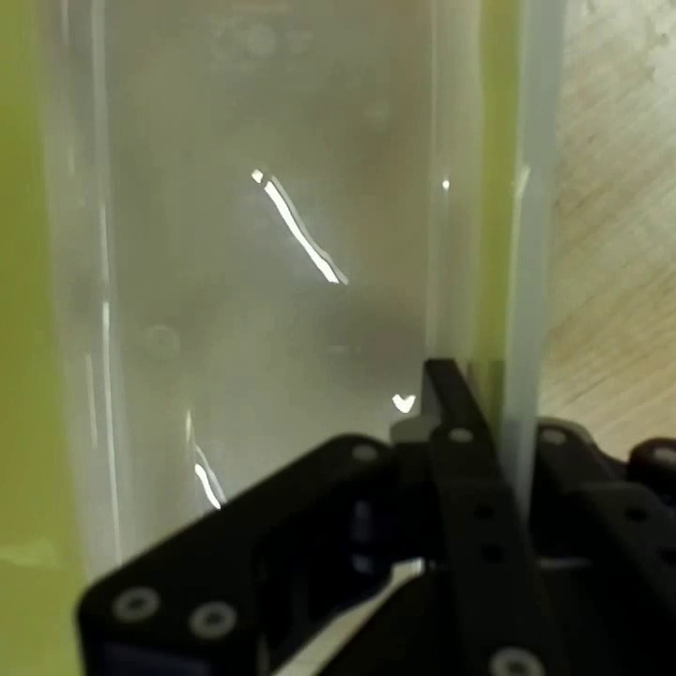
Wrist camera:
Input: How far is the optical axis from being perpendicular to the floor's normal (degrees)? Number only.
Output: 75
